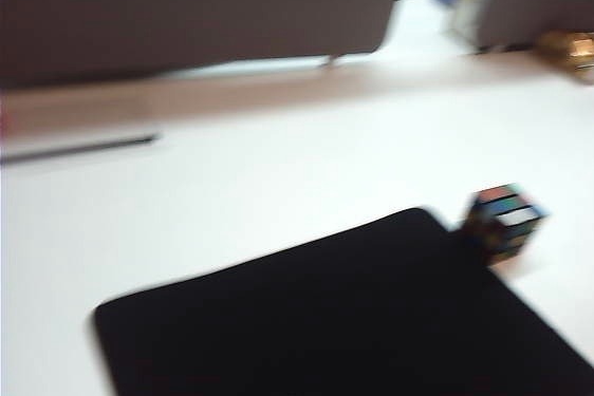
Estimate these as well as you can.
Q: 5 inches wide hole, the cube located at (504, 221) pass or not
A: yes
Q: What is the depth value of the cube located at (504, 221), in inches?
A: about 19.0 inches
